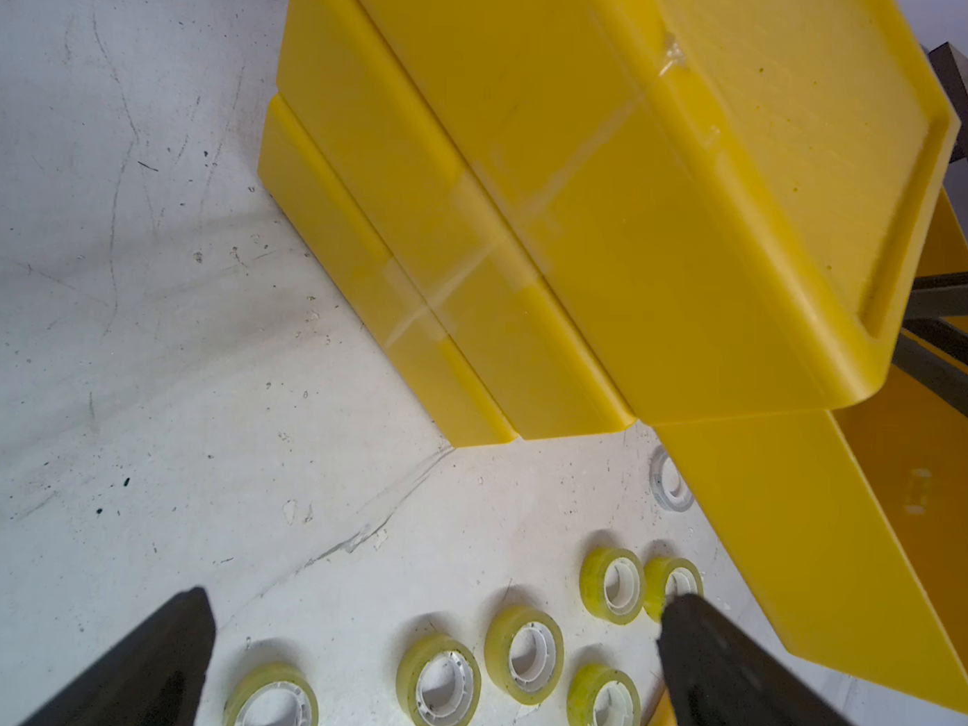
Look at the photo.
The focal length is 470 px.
**Say the move that gets the fingers lined up with the yellow roll near (525, 680). Give it in inches. A rough figure will do.**
2 to the right, then 8 down

**how much further does the gripper need to advance to be level with the yellow roll near (525, 680)
Give it in inches. A rough figure will do.**
4

